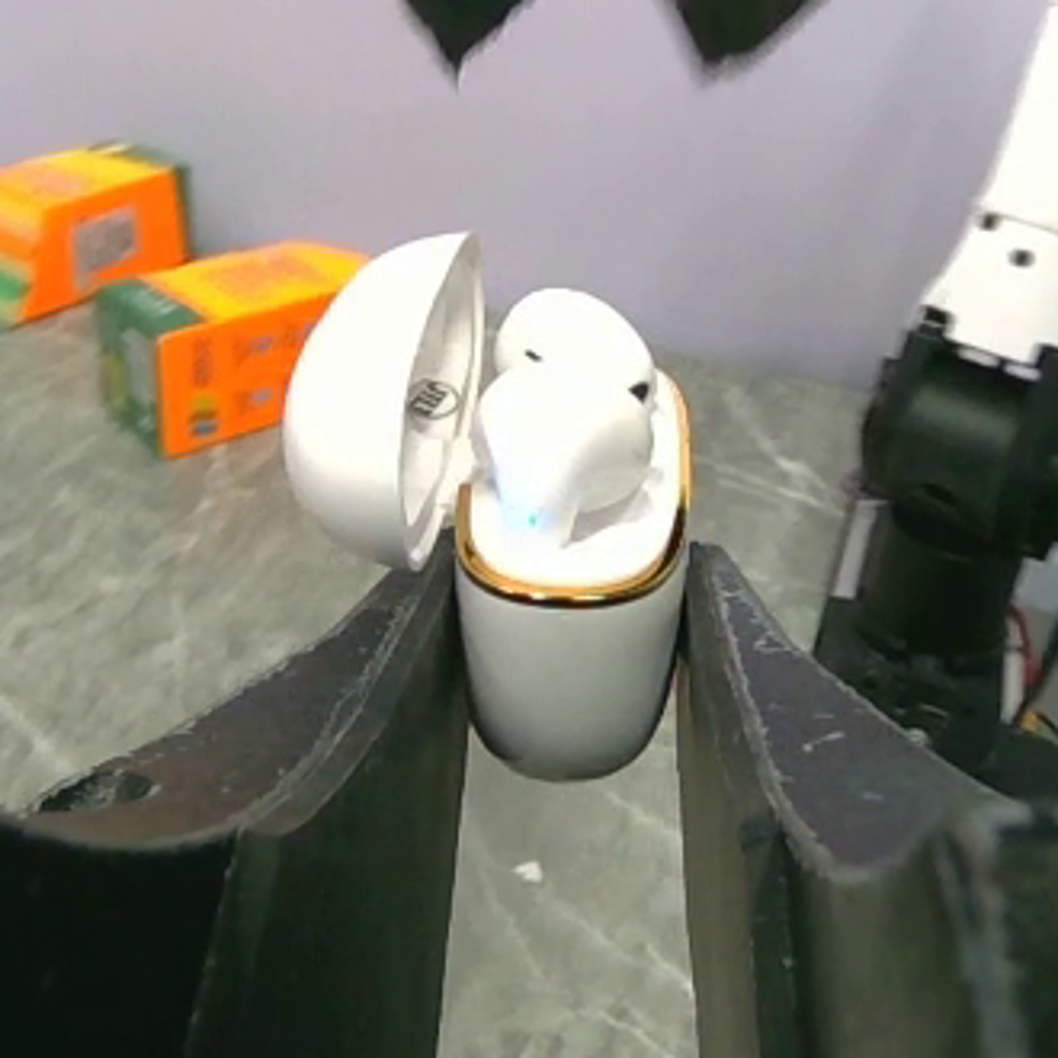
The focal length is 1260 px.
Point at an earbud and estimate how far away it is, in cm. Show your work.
Position in the image: (562, 431)
Endpoints: (494, 487), (628, 389)
Apparent size = √((628 − 494)² + (487 − 389)²) = 166 px
True size ≈ 1.6 cm
Depth = focal length × true size / apparent size = 1260 × 1.6 / 166 = 12.1 cm
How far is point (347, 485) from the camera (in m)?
0.12
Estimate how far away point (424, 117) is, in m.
0.83
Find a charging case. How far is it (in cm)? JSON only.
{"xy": [569, 629], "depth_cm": 11.2}
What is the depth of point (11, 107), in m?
0.92
